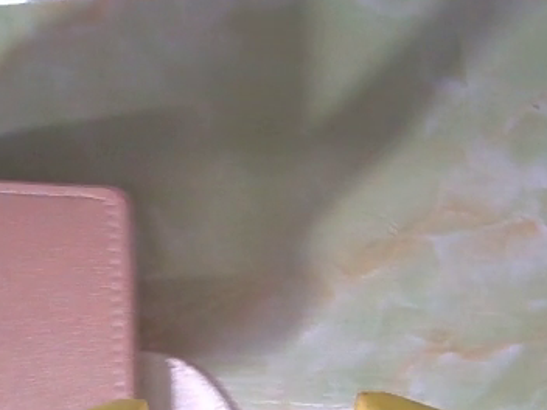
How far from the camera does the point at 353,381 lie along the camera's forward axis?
16.5 centimetres

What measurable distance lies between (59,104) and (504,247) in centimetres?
12.1

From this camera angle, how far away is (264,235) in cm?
15.9

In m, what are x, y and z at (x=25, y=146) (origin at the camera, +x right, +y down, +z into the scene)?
(-0.067, -0.016, 0.159)

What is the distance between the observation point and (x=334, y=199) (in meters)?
0.157

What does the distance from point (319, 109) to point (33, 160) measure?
0.077 metres

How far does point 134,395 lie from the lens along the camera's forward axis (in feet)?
0.529

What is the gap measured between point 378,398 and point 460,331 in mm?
80

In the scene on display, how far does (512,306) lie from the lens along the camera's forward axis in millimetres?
159

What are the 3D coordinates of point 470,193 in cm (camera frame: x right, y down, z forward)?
(4.9, -0.3, 15.4)

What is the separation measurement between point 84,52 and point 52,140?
25mm

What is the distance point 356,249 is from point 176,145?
5.4cm

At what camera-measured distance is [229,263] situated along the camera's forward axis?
16.1cm

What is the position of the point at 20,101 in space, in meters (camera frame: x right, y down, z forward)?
(-0.067, -0.028, 0.157)

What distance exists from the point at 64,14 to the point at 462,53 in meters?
0.101

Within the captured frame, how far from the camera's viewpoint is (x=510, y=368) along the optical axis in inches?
6.37

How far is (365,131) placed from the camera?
153 mm

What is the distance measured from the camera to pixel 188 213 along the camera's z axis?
160mm
